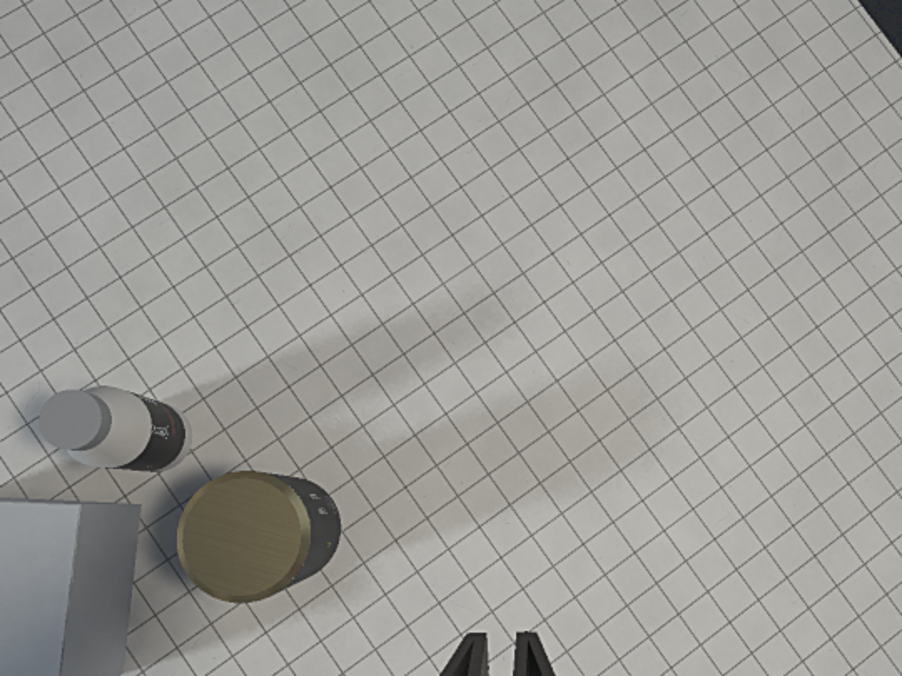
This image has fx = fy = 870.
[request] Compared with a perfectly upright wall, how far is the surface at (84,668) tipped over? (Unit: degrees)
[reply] 0
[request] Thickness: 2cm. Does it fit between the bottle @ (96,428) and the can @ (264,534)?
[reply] yep
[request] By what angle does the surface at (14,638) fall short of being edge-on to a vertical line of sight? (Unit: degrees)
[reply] 90
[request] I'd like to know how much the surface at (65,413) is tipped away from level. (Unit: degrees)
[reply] 0
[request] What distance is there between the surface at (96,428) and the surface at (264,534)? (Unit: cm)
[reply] 10
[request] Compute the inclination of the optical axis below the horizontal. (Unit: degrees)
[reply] 79
